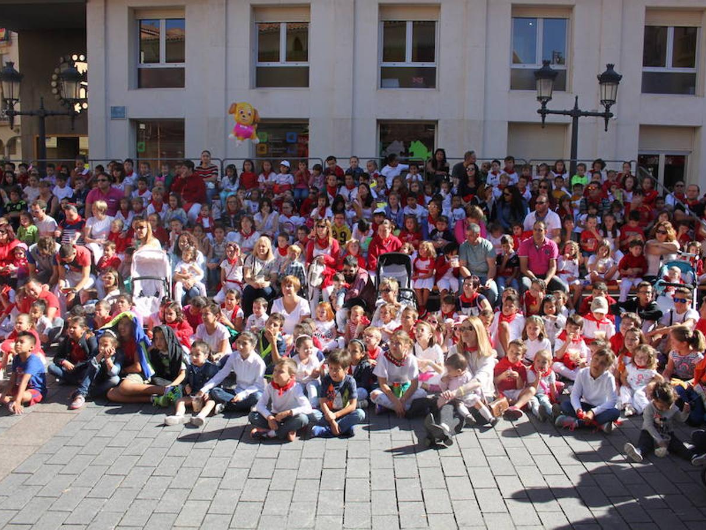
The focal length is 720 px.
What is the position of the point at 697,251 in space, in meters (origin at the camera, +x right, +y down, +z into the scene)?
(5.13, -0.21, 10.77)

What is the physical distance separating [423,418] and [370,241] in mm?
4343

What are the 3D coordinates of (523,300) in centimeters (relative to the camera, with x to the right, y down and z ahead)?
(231, 48, 981)

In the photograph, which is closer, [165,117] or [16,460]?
[16,460]

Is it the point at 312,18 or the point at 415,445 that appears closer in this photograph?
the point at 415,445

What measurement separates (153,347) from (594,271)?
644 centimetres

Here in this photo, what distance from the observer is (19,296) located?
938 centimetres

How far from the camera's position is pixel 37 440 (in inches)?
256

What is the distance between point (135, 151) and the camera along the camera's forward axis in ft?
59.3

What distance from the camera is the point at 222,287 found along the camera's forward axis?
10192 mm

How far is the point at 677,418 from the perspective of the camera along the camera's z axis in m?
6.88

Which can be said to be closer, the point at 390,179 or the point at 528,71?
the point at 390,179

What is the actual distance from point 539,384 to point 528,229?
4.83 meters

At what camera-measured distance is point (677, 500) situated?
536 cm

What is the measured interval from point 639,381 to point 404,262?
149 inches

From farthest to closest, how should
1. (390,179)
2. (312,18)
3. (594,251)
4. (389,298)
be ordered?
(312,18), (390,179), (594,251), (389,298)

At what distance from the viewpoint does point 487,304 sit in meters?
8.78

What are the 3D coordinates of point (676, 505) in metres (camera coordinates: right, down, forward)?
(2.37, 1.76, 5.29)

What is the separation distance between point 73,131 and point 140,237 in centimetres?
1145

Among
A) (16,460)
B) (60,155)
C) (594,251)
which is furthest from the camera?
(60,155)

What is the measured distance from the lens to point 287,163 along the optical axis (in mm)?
14615

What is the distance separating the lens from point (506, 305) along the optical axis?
846 cm

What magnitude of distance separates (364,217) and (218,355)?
16.5 feet
